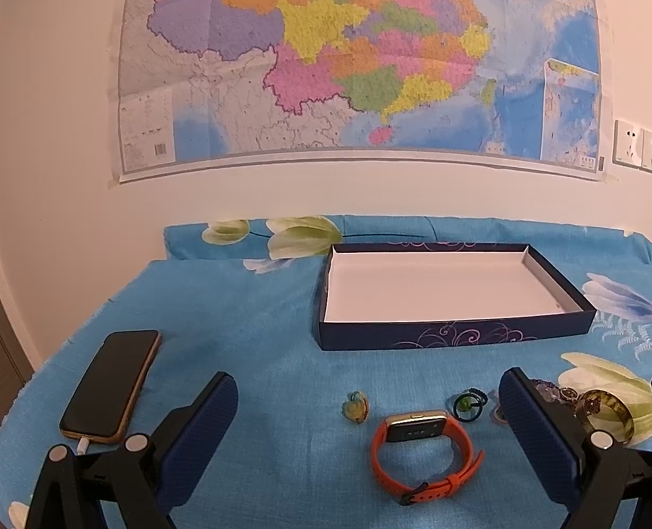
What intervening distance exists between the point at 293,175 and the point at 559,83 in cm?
48.7

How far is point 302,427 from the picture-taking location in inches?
8.47

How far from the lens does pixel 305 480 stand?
6.84 inches

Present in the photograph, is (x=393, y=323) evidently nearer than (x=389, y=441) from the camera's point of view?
No

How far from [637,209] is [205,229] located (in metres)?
0.864

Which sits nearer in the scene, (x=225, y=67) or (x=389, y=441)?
(x=389, y=441)

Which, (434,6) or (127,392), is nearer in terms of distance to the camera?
(127,392)

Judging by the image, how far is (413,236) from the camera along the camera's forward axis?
50.2 cm

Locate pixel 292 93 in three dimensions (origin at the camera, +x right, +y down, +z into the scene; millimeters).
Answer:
(-59, -266, 460)

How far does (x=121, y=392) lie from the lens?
23.2cm

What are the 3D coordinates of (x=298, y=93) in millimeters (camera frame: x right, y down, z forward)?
(-48, -265, 458)

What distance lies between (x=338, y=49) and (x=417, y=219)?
303 mm

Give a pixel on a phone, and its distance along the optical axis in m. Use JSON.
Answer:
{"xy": [111, 386], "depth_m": 0.238}

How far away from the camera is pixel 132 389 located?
9.35 inches

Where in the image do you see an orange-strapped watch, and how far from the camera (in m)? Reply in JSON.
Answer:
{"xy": [421, 455], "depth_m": 0.184}

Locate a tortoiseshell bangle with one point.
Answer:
[606, 407]

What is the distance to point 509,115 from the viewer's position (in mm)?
427

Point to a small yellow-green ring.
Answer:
(356, 407)

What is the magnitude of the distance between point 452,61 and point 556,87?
0.641 feet

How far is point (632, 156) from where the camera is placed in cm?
39.7

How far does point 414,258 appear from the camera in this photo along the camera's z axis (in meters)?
0.439
